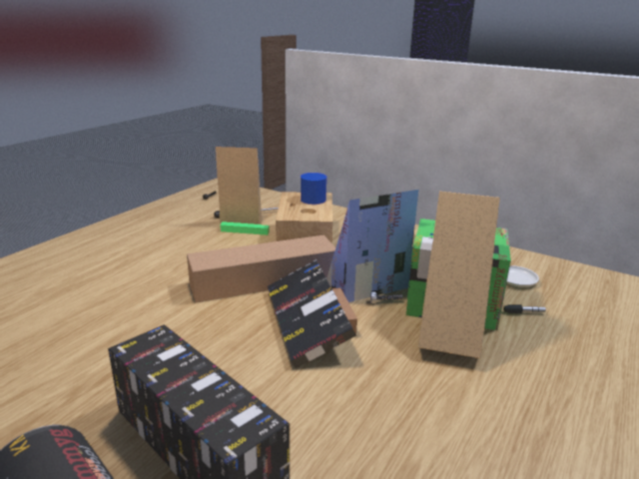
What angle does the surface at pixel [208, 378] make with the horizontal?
roughly 0 degrees
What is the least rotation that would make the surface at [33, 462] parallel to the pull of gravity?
roughly 82 degrees
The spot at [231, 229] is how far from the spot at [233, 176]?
roughly 3.4 inches
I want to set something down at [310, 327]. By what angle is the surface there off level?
roughly 26 degrees
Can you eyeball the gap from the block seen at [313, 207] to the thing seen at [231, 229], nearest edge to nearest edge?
roughly 0.7 inches
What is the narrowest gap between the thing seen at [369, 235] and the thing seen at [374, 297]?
roughly 0.2 inches
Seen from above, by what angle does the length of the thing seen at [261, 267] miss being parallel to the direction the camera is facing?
roughly 69 degrees
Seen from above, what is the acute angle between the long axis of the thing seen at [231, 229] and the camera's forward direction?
roughly 83 degrees
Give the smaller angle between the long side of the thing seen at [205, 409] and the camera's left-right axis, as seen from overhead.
roughly 45 degrees
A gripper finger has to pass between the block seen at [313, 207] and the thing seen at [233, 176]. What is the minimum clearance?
roughly 1.4 inches
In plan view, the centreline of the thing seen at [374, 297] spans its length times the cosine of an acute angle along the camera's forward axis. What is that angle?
roughly 85 degrees
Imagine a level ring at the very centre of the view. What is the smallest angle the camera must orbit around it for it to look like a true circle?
roughly 66 degrees
